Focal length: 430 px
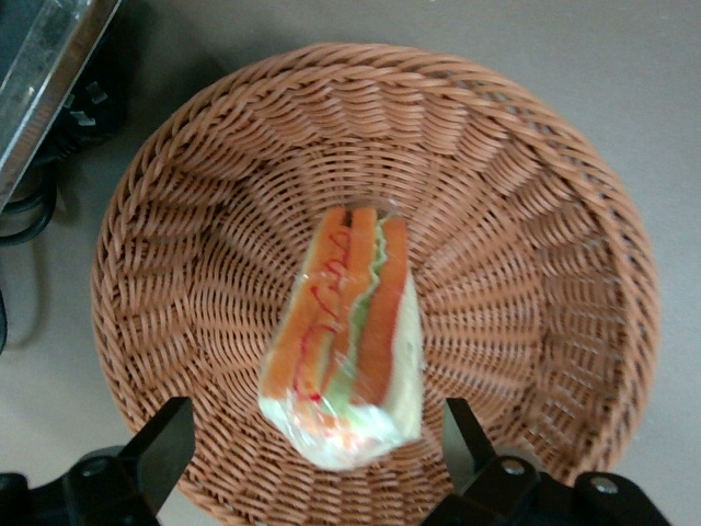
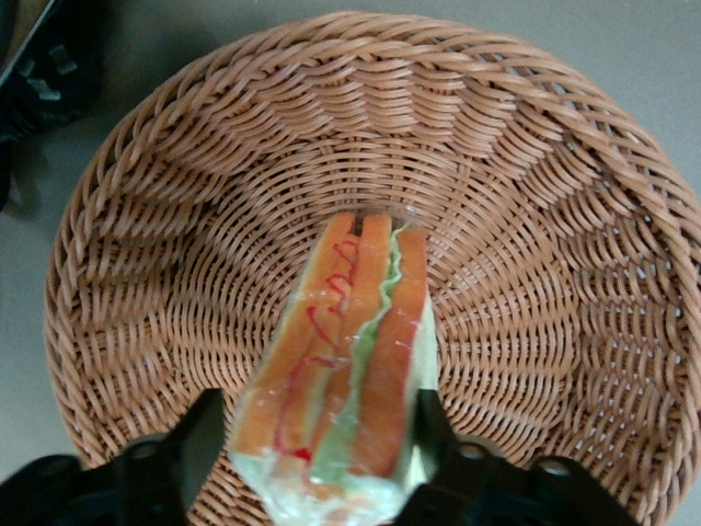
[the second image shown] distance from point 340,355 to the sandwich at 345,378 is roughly 0.009 meters
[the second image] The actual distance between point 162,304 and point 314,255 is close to 0.101 meters.
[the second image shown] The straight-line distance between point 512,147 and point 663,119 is 0.085 meters.
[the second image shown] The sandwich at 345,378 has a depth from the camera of 0.138 meters.
